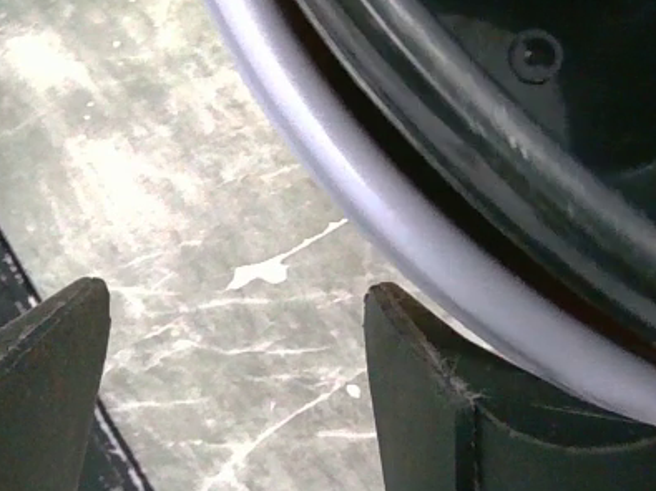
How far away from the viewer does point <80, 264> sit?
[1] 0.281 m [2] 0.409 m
2

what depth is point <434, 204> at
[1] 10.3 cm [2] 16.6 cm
1

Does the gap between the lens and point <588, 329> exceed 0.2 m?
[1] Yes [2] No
2

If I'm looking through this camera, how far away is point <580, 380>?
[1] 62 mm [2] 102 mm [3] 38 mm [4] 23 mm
2

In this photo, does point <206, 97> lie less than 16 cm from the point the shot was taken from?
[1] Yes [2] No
2

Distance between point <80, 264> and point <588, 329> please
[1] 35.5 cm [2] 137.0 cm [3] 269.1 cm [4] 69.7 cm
1

